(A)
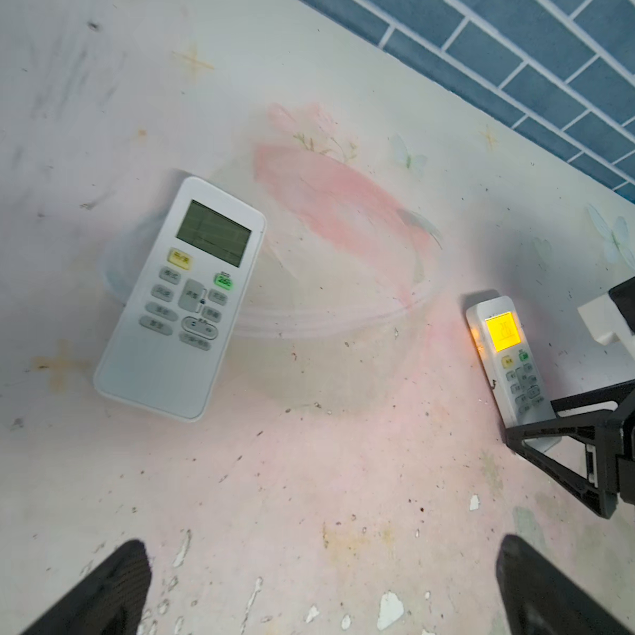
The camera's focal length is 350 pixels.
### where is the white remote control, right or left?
Left.

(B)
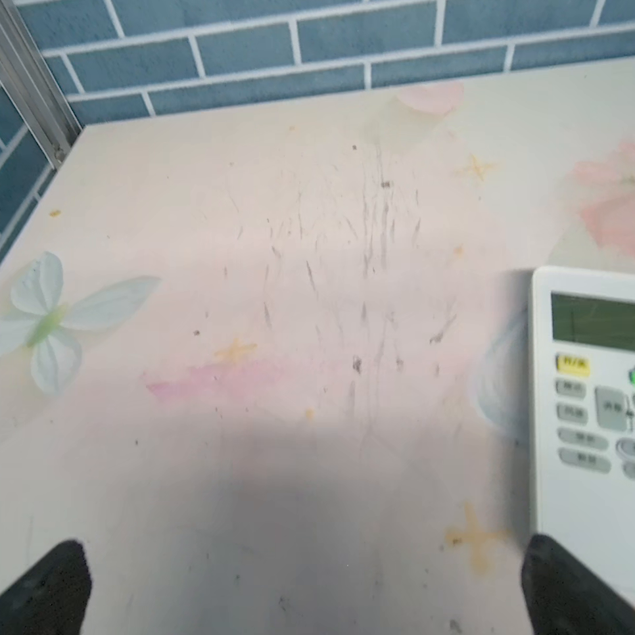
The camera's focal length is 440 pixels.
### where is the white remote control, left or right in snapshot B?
Right.

